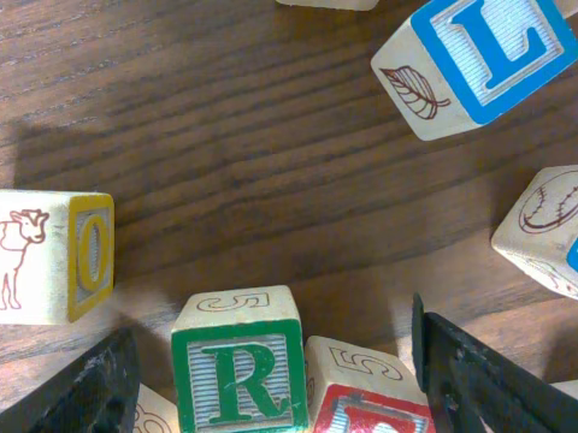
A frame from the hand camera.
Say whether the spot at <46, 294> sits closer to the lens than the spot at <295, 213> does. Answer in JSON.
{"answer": true}
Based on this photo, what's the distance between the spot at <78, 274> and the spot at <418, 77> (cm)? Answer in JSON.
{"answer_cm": 9.5}
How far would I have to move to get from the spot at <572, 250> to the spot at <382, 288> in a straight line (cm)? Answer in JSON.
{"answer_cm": 4.9}
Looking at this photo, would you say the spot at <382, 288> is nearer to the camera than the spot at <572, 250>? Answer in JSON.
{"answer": false}
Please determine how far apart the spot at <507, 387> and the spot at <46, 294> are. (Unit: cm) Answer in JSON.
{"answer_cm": 9.0}
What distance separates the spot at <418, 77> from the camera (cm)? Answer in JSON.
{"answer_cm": 9.8}
